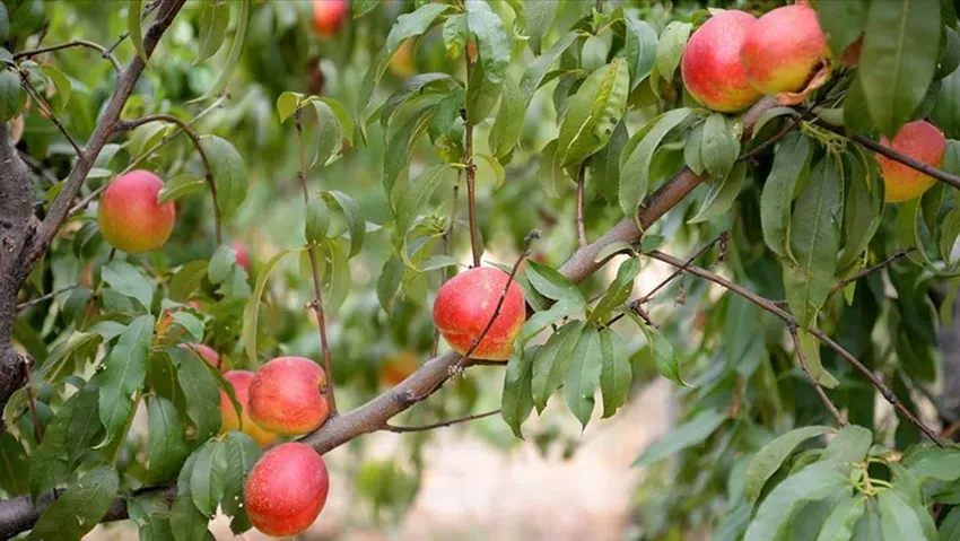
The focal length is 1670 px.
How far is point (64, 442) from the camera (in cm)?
121.9
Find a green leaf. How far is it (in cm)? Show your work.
Position in the image: (813, 241)
Edge pixels: (802, 324), (827, 157)
Apparent size = sqrt((827 - 802)**2 + (324 - 157)**2) = 169 px
Real size ~ 11.5 cm
Depth = focal length * real size / apparent size = 1670 * 11.5 / 169 = 113.6 cm
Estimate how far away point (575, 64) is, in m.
1.270
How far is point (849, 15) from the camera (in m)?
0.953
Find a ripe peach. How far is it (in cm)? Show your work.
Position in the image: (718, 63)
Edge pixels: (717, 110), (722, 11)
Apparent size = sqrt((722 - 717)**2 + (110 - 11)**2) = 99 px
Real size ~ 6.7 cm
Depth = focal length * real size / apparent size = 1670 * 6.7 / 99 = 113.0 cm
